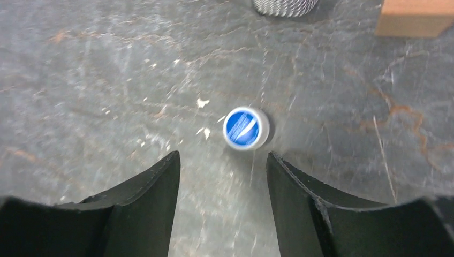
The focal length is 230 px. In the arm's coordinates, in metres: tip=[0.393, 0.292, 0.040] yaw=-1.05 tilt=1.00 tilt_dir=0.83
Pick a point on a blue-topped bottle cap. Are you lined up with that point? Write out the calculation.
Blue-topped bottle cap: pixel (246, 128)
Spot straight below the gripper: (240, 153)
Gap right in the image ≈ 0.011 m
Gap up in the image ≈ 0.018 m
Image right, in the arm's axes = (cos(yaw), sin(yaw)) = (cos(-1.05), sin(-1.05)) = (0.498, -0.867)
Image up, in the arm's axes = (-sin(yaw), cos(yaw)) = (0.867, 0.498)
Move = gap right × image right + gap up × image up = 0.011 × (0.498, -0.867) + 0.018 × (0.867, 0.498) = (0.021, -0.001) m
Goal = tip + move = (0.393, 0.292) + (0.021, -0.001) = (0.414, 0.291) m
Distance to move = √(0.021² + (-0.001)²) = 0.021 m
Lined up (within 0.02 m)? 0.021 ≥ 0.02, so no
